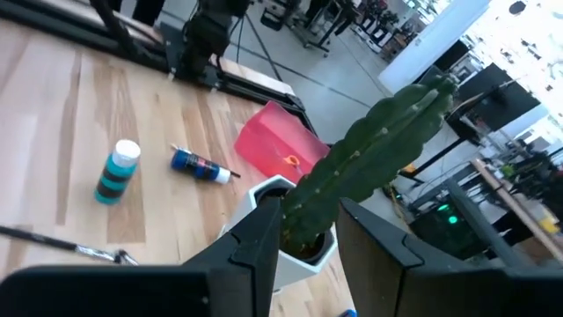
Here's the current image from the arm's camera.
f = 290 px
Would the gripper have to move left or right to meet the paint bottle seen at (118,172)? Left
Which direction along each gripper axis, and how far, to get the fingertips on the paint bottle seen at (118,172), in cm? Left 21.0 centimeters, down 8.0 centimeters and forward 22.3 centimeters
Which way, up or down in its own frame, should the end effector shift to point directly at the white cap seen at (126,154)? Down
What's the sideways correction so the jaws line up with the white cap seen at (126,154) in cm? Left 19.5 centimeters
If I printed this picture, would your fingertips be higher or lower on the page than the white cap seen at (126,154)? Lower
